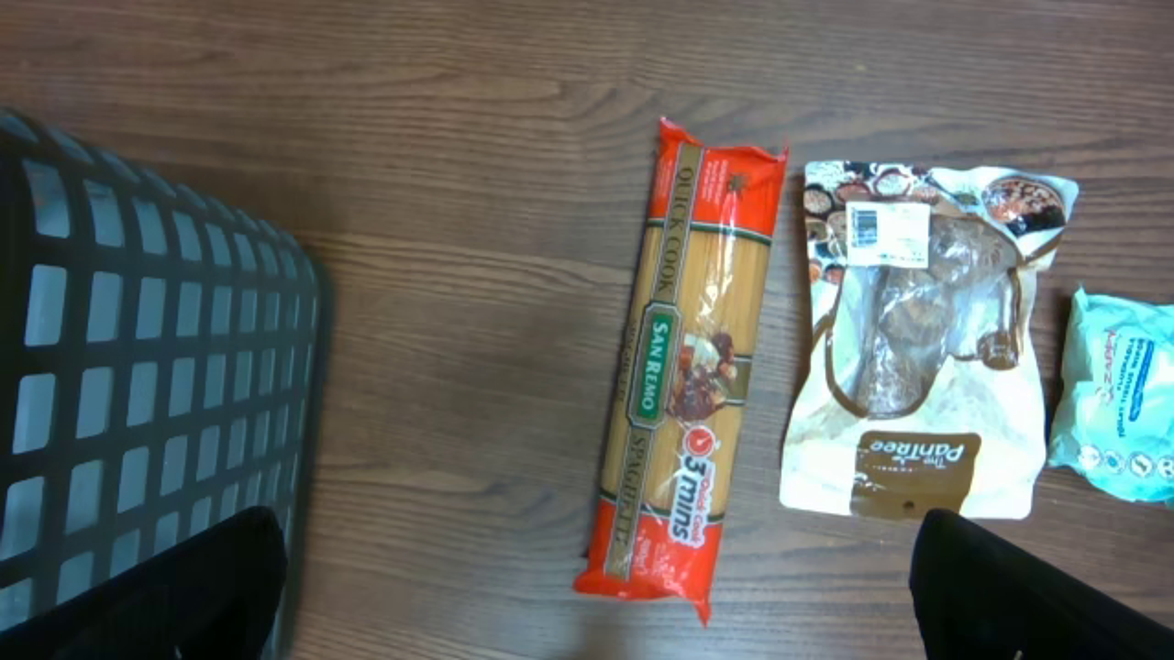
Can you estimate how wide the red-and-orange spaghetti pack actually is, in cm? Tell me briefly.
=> Around 8.2 centimeters, I'd say.
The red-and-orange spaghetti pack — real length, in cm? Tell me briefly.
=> Around 28.6 centimeters, longest side.
